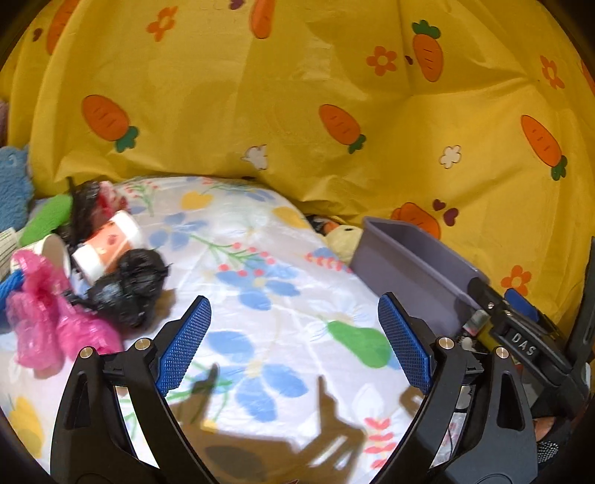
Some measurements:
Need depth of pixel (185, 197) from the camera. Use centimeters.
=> 39.2
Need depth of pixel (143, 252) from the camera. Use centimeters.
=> 16.9
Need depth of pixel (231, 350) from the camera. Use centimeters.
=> 19.0
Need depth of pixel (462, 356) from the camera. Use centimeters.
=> 5.8
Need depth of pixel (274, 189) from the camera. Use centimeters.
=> 53.0
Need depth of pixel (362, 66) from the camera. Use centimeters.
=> 42.8
